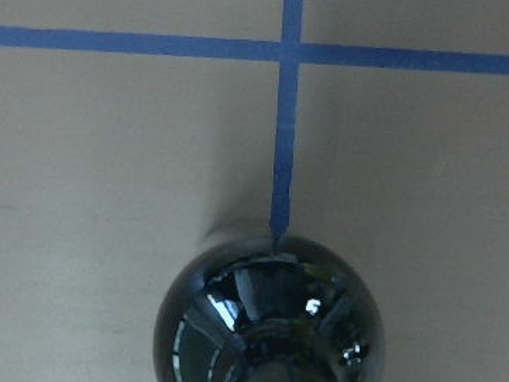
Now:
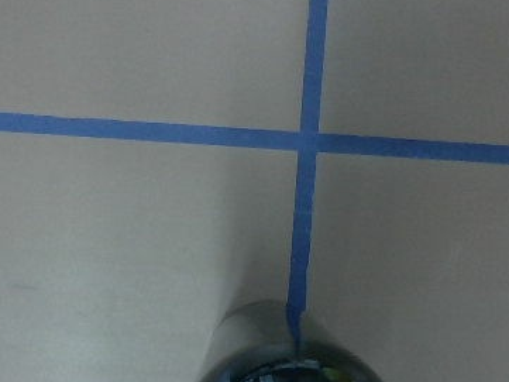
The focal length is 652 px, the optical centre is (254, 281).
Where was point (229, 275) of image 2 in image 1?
[211, 192]
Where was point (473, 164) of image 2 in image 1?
[459, 74]
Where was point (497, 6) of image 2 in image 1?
out of view
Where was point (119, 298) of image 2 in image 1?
[99, 216]
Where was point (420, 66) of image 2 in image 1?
out of view
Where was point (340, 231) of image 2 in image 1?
[324, 146]
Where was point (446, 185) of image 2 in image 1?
[432, 96]
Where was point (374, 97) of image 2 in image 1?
[358, 4]
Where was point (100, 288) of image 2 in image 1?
[80, 207]
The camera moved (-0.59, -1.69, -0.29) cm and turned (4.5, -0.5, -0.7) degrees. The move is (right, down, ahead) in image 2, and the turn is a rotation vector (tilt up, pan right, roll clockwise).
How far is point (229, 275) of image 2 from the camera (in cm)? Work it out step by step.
Same point in image 1: (211, 192)
Lens distortion: small
Without the rotation = (211, 192) rotated by (-4.5, 0.5, 0.7) degrees = (218, 243)
Shift in y = 243 − 275 = -32 px
Pixels from centre = 243 − 281 = -38 px
Depth = (focal length × move down − pixels from centre × move ahead) ÷ shift = (652 × (-1.69) − (-38) × (-0.29)) ÷ (-32) = (-1101.88 − 11.02) ÷ (-32) = -1112.9 ÷ (-32) = 34.8 cm
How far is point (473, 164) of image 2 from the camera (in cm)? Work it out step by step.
Same point in image 1: (459, 74)
Lens distortion: small
Without the rotation = (459, 74) rotated by (-4.5, 0.5, 0.7) degrees = (463, 131)
Shift in y = 131 − 164 = -33 px
Pixels from centre = 131 − 281 = -150 px
Depth = (focal length × move down − pixels from centre × move ahead) ÷ shift = (652 × (-1.69) − (-150) × (-0.29)) ÷ (-33) = (-1101.88 − 43.5) ÷ (-33) = -1145.38 ÷ (-33) = 34.7 cm
